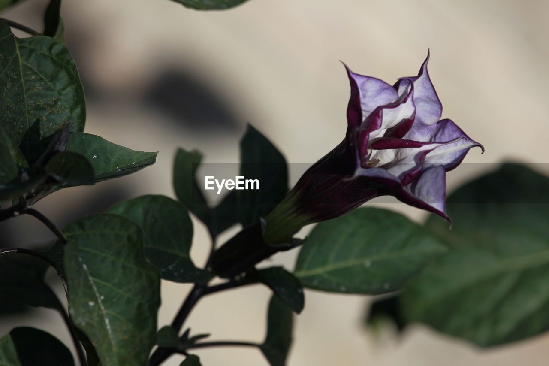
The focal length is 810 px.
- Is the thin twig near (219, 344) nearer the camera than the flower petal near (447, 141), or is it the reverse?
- The flower petal
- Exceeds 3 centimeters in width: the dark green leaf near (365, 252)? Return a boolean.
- True
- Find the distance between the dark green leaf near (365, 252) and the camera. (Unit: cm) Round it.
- Approximately 55 centimeters
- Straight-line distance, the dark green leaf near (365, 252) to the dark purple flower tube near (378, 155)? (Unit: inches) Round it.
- Approximately 5 inches
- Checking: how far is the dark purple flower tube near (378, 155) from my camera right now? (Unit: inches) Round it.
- Approximately 17 inches
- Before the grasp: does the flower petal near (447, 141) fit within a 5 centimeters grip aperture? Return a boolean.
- True
